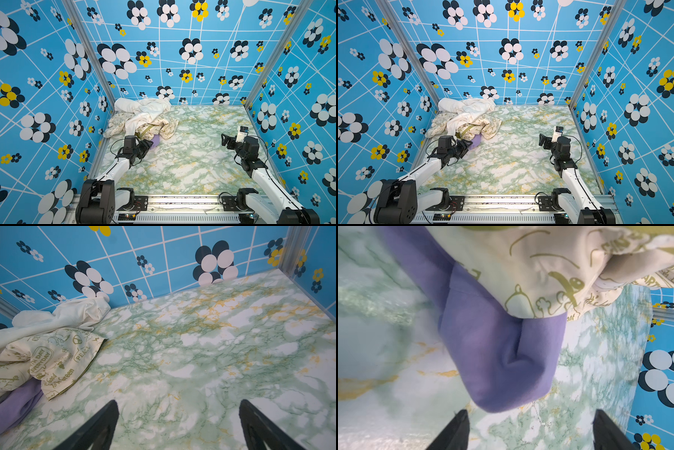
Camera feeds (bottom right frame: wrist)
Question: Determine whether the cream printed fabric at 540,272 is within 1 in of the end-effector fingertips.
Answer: No.

